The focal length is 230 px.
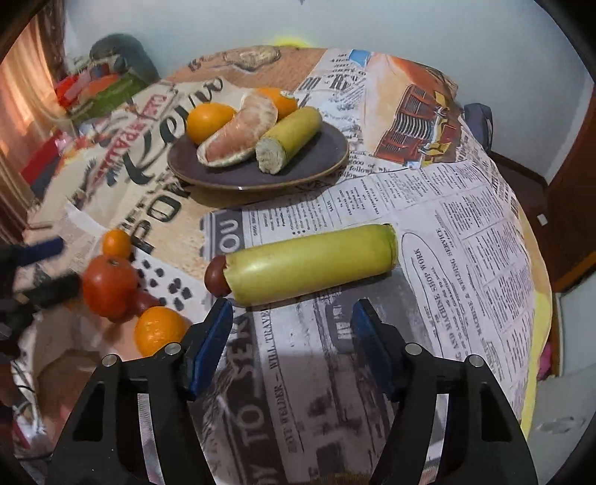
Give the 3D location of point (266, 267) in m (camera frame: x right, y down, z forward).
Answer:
(-0.014, 0.011, 0.128)

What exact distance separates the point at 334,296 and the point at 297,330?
0.034 meters

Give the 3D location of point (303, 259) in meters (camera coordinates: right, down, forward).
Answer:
(0.007, 0.007, 0.130)

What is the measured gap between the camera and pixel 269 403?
11.3 centimetres

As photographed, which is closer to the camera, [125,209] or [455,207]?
[455,207]

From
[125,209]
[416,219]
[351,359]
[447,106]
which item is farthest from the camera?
[447,106]

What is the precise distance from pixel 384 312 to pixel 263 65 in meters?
0.498

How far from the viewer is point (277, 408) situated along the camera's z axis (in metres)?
0.111

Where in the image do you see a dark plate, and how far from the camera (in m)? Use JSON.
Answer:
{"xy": [320, 160], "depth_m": 0.205}

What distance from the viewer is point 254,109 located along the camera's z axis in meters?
0.205

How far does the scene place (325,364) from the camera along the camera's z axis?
127mm

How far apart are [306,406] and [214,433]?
0.059 m

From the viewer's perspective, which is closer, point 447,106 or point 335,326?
point 335,326

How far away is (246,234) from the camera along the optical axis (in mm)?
176

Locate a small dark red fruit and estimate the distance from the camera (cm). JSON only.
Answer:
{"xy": [216, 278], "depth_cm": 14.2}

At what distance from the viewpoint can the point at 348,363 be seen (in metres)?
0.126

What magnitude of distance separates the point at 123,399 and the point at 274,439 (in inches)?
3.63

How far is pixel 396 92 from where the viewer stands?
28.0 cm

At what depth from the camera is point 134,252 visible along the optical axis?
0.568 feet
